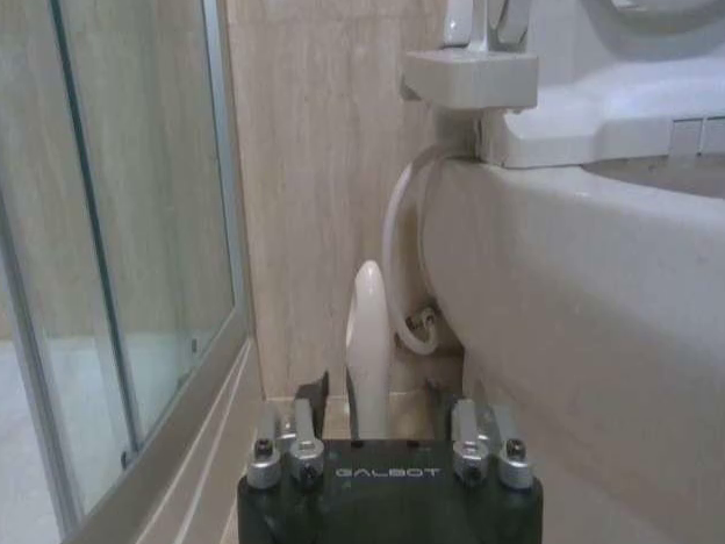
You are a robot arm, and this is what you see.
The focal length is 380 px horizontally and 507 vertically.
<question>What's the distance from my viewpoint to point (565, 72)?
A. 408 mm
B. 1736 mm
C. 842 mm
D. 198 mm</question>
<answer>A</answer>
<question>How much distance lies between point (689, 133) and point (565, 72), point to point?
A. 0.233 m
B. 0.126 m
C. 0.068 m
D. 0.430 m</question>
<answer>B</answer>
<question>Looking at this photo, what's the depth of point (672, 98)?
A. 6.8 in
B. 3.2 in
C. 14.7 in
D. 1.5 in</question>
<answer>C</answer>
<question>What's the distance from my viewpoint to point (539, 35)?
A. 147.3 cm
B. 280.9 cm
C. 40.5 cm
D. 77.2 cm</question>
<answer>C</answer>
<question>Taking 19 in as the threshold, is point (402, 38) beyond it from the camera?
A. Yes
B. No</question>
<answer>A</answer>
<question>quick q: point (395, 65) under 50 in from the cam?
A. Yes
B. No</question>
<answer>A</answer>
